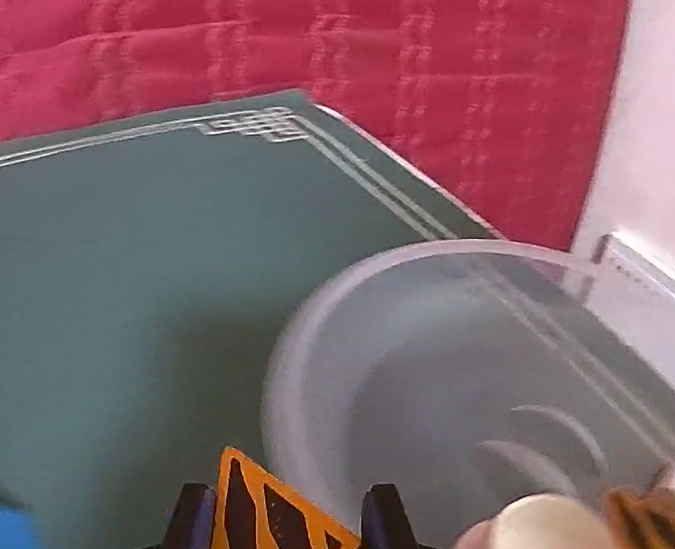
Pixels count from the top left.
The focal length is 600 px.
1. What is the Euclidean distance between the surface at (310, 150) and the surface at (401, 475) (centimeters)?
approx. 28.8 cm
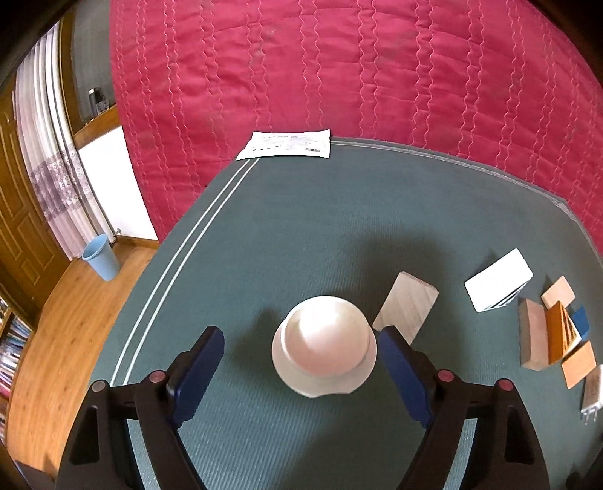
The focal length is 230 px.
2. What is the Euclidean distance between the surface at (235, 356) and the surface at (338, 148) (centimeters)?
approx. 33.9 cm
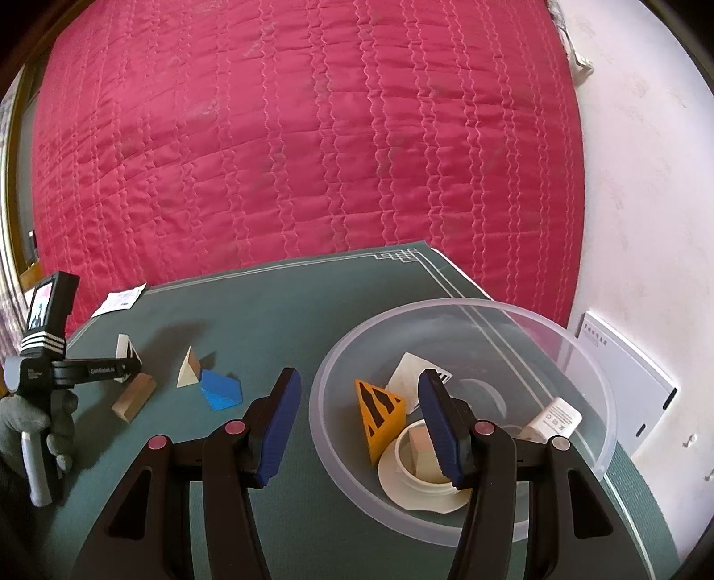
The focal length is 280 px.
3. What is the Euclidean distance between the surface at (541, 129) and the surface at (526, 98) (centimeters)?
approx. 8.4 cm
